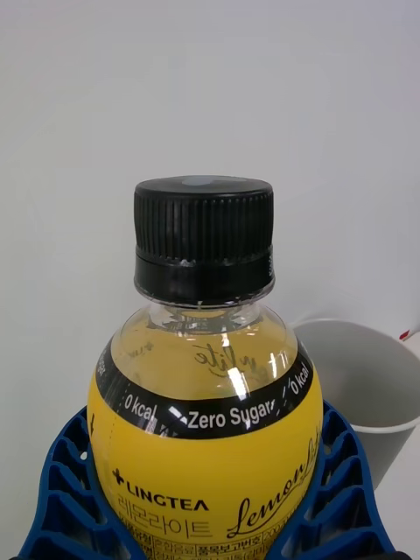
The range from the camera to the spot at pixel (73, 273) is 12 inches.
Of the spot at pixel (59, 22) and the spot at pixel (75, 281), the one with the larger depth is the spot at pixel (75, 281).
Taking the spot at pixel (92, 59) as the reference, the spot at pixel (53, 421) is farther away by 3 inches.
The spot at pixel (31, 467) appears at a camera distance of 14 inches.
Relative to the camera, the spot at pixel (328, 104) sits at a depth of 16 inches.
